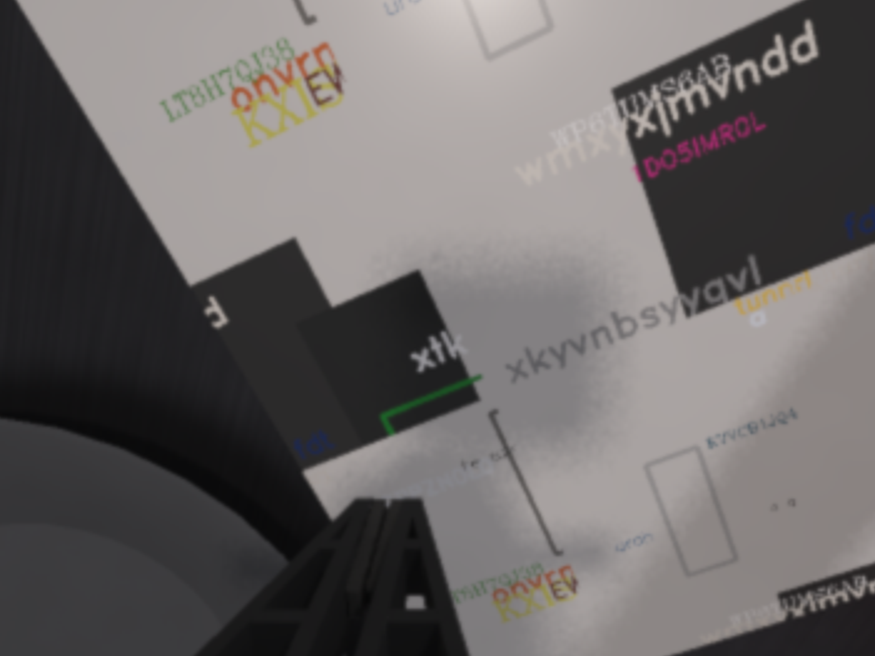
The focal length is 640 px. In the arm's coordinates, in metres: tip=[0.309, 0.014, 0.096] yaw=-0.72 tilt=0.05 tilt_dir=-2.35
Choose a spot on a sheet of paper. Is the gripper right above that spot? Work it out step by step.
Sheet of paper: pixel (594, 235)
Spot straight below the gripper: (421, 381)
Gap right in the picture ≈ 0.047 m
Gap up in the picture ≈ 0.041 m
Picture right, in the arm's axes = (cos(yaw), sin(yaw)) = (cos(-0.72), sin(-0.72)) = (0.752, -0.659)
Picture up, in the arm's axes = (-sin(yaw), cos(yaw)) = (0.659, 0.752)
Move = gap right × picture right + gap up × picture up = 0.047 × (0.752, -0.659) + 0.041 × (0.659, 0.752) = (0.062, 0.000) m
Goal = tip + move = (0.309, 0.014) + (0.062, 0.000) = (0.371, 0.014) m
Length of the move = √(0.062² + 0.000²) = 0.062 m
Lined up (within 0.02 m)? 0.062 ≥ 0.02, so no
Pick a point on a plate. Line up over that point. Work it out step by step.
Plate: pixel (11, 614)
Spot straight below the gripper: (421, 381)
Gap right in the picture ≈ -0.141 m
Gap up in the picture ≈ -0.081 m
Picture right, in the arm's axes = (cos(yaw), sin(yaw)) = (cos(-0.72), sin(-0.72)) = (0.752, -0.659)
Picture up, in the arm's axes = (-sin(yaw), cos(yaw)) = (0.659, 0.752)
Move = gap right × picture right + gap up × picture up = -0.141 × (0.752, -0.659) + (-0.081) × (0.659, 0.752) = (-0.159, 0.032) m
Goal = tip + move = (0.309, 0.014) + (-0.159, 0.032) = (0.150, 0.046) m
Length of the move = √((-0.159)² + 0.032²) = 0.162 m
Lined up already (within 0.02 m)? 0.162 ≥ 0.02, so no
